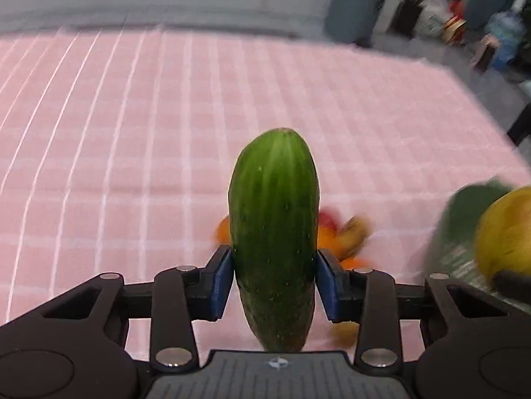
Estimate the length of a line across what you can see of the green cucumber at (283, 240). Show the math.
Physical span ≈ 3.1 cm
Endpoints: (231, 240), (317, 240)
Span in the image = 317 - 231 = 86 px
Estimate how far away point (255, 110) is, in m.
0.416
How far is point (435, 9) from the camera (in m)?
1.780
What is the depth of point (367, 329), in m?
0.071
